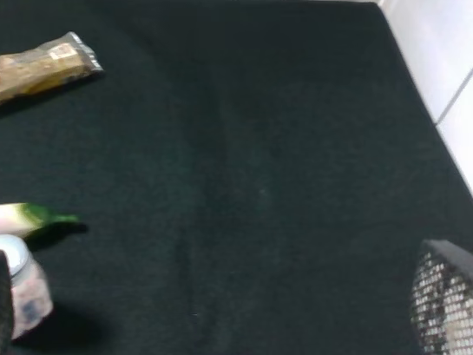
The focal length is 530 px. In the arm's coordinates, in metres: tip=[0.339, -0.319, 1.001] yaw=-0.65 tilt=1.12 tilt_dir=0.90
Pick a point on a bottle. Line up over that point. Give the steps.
Bottle: at (32, 300)
Where the gripper would land: below the picture
Gap right in the picture: about -0.092 m
Gap up in the picture: about 0.097 m
Picture right, in the arm's axes = (cos(yaw), sin(yaw)) = (cos(-0.65), sin(-0.65)) = (0.796, -0.605)
Picture up, in the arm's axes = (-sin(yaw), cos(yaw)) = (0.605, 0.796)
Move = gap right * picture right + gap up * picture up = -0.092 * (0.796, -0.605) + 0.097 * (0.605, 0.796) = (-0.015, 0.133) m
New position = tip + move = (0.339, -0.319) + (-0.015, 0.133) = (0.324, -0.186) m
Distance to move = sqrt((-0.015)^2 + 0.133^2) = 0.134 m
Lined up to begin with (within 0.02 m)? 0.134 >= 0.02, so no
